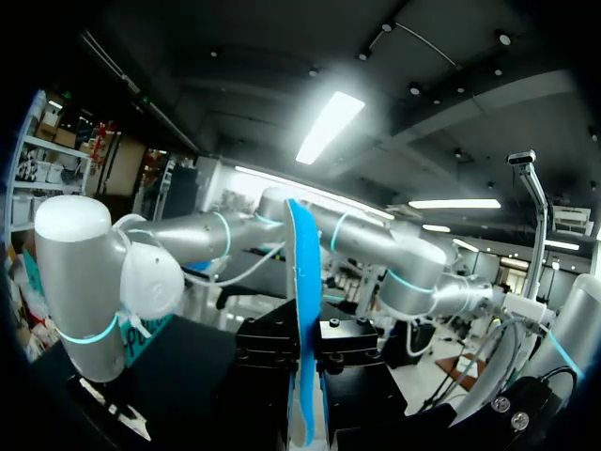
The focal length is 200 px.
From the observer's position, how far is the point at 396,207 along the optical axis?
5.996 metres

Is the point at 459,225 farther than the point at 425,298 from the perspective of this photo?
Yes

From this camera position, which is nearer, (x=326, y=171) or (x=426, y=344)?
(x=426, y=344)

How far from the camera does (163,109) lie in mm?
2567

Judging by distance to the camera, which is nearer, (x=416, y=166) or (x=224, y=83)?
(x=224, y=83)

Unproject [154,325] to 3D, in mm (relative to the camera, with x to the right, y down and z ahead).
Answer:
(-540, 323, 479)

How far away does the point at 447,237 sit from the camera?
6177 millimetres

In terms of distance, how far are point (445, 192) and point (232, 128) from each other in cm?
585.6

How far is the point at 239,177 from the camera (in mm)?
5893

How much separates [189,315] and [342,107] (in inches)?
92.60

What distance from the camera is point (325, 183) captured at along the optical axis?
19.509ft

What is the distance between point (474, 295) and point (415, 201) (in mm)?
4337

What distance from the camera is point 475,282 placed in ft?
1.449

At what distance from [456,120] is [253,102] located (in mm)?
3541

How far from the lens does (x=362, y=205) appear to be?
620.4 cm

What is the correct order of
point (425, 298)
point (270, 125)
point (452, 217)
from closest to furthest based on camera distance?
1. point (425, 298)
2. point (270, 125)
3. point (452, 217)

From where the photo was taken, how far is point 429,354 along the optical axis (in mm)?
2055

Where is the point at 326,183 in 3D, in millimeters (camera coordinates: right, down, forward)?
(522, -1504, 5946)

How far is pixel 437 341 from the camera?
2.505 m

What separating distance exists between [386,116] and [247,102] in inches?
105.80

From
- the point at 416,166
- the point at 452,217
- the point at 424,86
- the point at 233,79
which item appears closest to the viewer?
the point at 424,86

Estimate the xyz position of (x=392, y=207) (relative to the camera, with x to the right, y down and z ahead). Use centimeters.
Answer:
(274.0, -84.3, 608.3)

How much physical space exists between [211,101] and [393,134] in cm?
375.8
